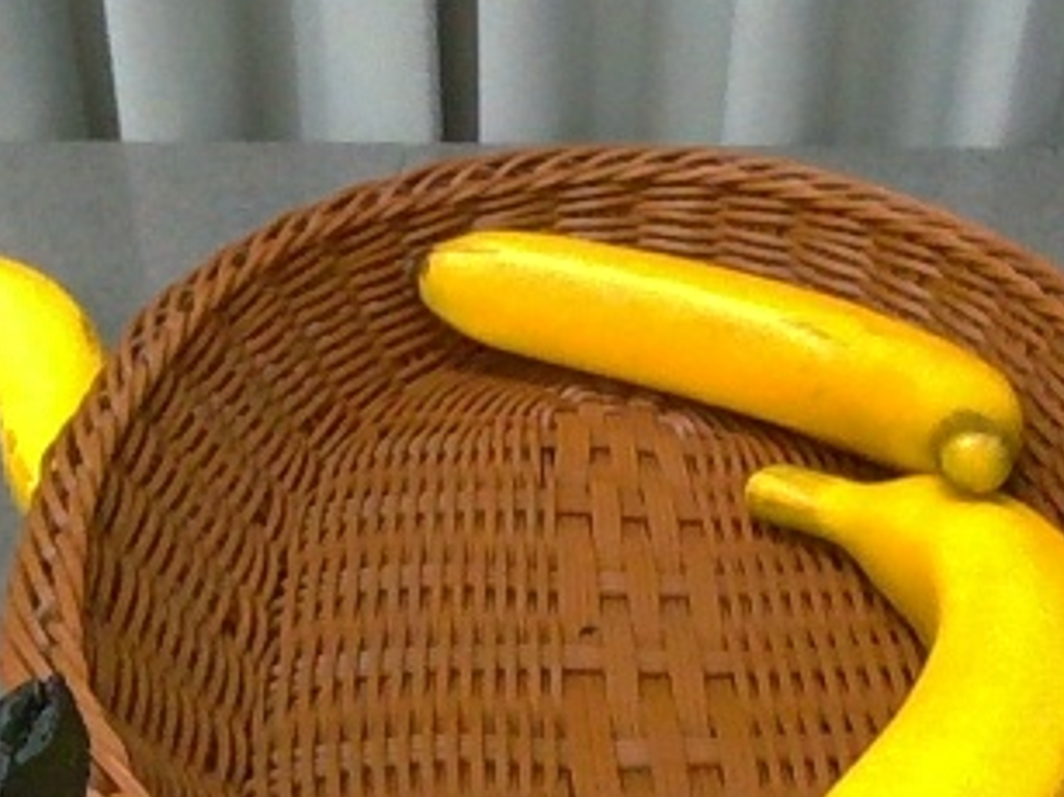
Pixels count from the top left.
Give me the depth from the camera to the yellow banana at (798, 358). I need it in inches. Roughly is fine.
15 in.
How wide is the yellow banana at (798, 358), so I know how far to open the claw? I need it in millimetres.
38 mm.
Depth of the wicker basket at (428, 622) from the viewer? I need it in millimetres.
327 mm.
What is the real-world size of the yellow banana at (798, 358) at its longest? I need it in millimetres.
174 mm.
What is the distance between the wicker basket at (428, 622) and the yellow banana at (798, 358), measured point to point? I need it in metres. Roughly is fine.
0.12 m.
